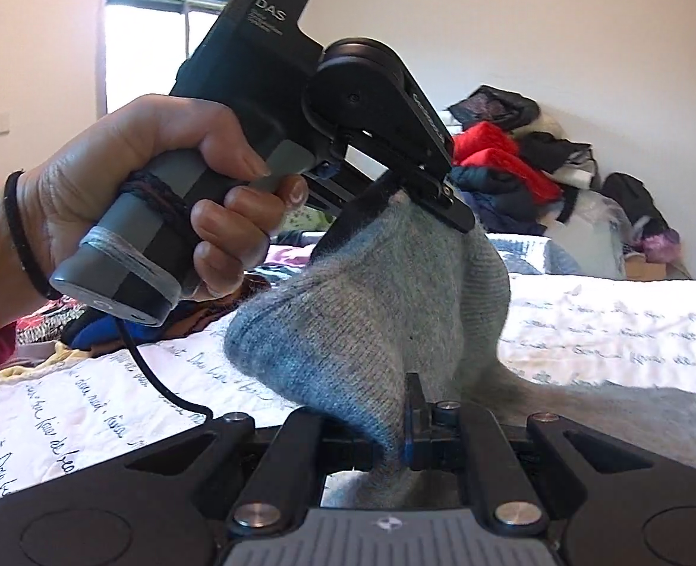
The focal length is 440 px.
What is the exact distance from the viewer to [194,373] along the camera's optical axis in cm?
45.7

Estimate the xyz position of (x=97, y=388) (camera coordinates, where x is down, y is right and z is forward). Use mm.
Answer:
(115, -278, 427)

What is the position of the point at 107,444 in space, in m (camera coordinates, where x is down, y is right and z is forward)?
(0.136, -0.208, 0.323)

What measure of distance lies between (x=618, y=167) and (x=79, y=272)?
8.142 feet

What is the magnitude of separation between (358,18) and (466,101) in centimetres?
126.9

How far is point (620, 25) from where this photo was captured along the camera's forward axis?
1785 millimetres

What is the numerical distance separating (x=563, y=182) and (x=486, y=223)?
18.44 inches

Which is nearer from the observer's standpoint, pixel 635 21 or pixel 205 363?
pixel 205 363

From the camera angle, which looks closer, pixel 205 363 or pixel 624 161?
pixel 205 363

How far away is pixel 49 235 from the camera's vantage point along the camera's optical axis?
0.517ft

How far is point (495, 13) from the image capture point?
2182 millimetres

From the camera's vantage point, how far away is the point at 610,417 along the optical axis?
26.1 centimetres

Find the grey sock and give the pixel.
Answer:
(371, 310)

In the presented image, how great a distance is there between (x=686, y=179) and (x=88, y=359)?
2.535 metres

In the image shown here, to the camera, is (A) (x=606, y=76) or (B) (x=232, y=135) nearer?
(B) (x=232, y=135)

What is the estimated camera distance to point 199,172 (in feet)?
0.546

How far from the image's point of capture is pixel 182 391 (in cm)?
41.7

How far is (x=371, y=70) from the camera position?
167 mm
